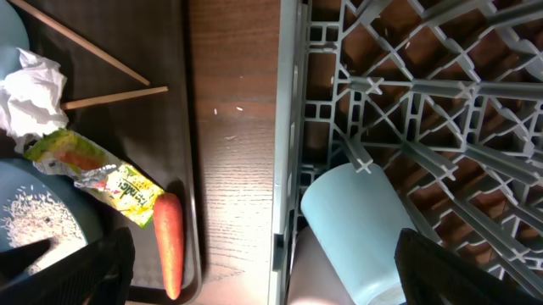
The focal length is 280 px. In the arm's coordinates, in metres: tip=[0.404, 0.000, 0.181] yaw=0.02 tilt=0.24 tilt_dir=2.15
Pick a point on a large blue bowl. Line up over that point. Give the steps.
Large blue bowl: at (13, 38)
Where the gripper would land: (287, 173)
Error right in the picture ≈ -0.277 m
Error up in the picture ≈ 0.105 m
Picture right, in the arm's axes = (cos(yaw), sin(yaw)) = (cos(0.02), sin(0.02)) = (1.000, 0.020)
Picture up, in the arm's axes = (-sin(yaw), cos(yaw)) = (-0.020, 1.000)
Move = error right · picture right + error up · picture up = -0.277 · (1.000, 0.020) + 0.105 · (-0.020, 1.000) = (-0.279, 0.099) m
Goal = tip + move = (0.404, 0.000) + (-0.279, 0.099) = (0.125, 0.099) m
Distance to move = √((-0.279)² + 0.099²) = 0.296 m
Already lined up (within 0.02 m)? 0.296 ≥ 0.02, so no
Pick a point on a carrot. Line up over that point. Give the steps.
Carrot: at (168, 211)
Where the gripper would land: (287, 173)
Error right in the picture ≈ -0.129 m
Error up in the picture ≈ -0.070 m
Picture right, in the arm's axes = (cos(yaw), sin(yaw)) = (cos(0.02), sin(0.02)) = (1.000, 0.020)
Picture up, in the arm's axes = (-sin(yaw), cos(yaw)) = (-0.020, 1.000)
Move = error right · picture right + error up · picture up = -0.129 · (1.000, 0.020) + (-0.070) · (-0.020, 1.000) = (-0.128, -0.073) m
Goal = tip + move = (0.404, 0.000) + (-0.128, -0.073) = (0.276, -0.073) m
Distance to move = √((-0.128)² + (-0.073)²) = 0.147 m
Already lined up (within 0.02 m)? 0.147 ≥ 0.02, so no
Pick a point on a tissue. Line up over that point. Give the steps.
Tissue: at (32, 117)
Where the gripper would land: (287, 173)
Error right in the picture ≈ -0.273 m
Error up in the picture ≈ 0.026 m
Picture right, in the arm's axes = (cos(yaw), sin(yaw)) = (cos(0.02), sin(0.02)) = (1.000, 0.020)
Picture up, in the arm's axes = (-sin(yaw), cos(yaw)) = (-0.020, 1.000)
Move = error right · picture right + error up · picture up = -0.273 · (1.000, 0.020) + 0.026 · (-0.020, 1.000) = (-0.274, 0.021) m
Goal = tip + move = (0.404, 0.000) + (-0.274, 0.021) = (0.130, 0.021) m
Distance to move = √((-0.274)² + 0.021²) = 0.275 m
Already lined up (within 0.02 m)? 0.275 ≥ 0.02, so no
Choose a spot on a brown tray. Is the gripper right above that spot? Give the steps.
Brown tray: at (138, 127)
Where the gripper would land: (287, 173)
Error right in the picture ≈ -0.169 m
Error up in the picture ≈ 0.014 m
Picture right, in the arm's axes = (cos(yaw), sin(yaw)) = (cos(0.02), sin(0.02)) = (1.000, 0.020)
Picture up, in the arm's axes = (-sin(yaw), cos(yaw)) = (-0.020, 1.000)
Move = error right · picture right + error up · picture up = -0.169 · (1.000, 0.020) + 0.014 · (-0.020, 1.000) = (-0.169, 0.011) m
Goal = tip + move = (0.404, 0.000) + (-0.169, 0.011) = (0.235, 0.011) m
Distance to move = √((-0.169)² + 0.011²) = 0.169 m
Lined up (within 0.02 m)? 0.169 ≥ 0.02, so no
